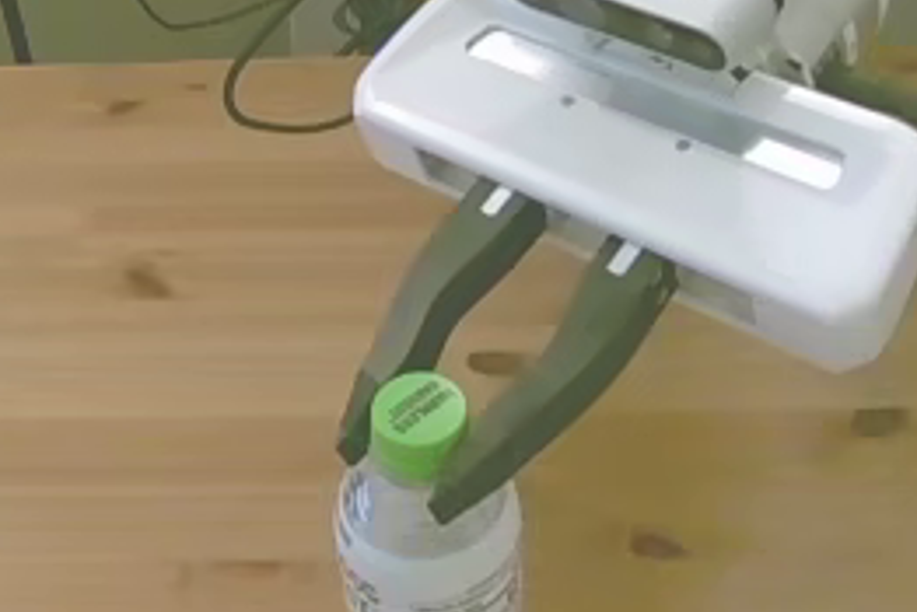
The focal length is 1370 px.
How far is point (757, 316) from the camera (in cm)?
42.4
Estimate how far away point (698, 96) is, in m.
0.450
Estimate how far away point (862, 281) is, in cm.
38.8
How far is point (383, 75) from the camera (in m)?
0.492
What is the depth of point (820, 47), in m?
0.447
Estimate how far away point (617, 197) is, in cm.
43.0
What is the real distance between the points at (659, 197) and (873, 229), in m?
0.064
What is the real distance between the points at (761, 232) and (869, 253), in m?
0.032
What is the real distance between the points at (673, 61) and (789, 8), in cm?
4.1
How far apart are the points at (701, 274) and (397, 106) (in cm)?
12.1
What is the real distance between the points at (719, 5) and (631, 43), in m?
0.032
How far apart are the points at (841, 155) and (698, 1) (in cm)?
7.0
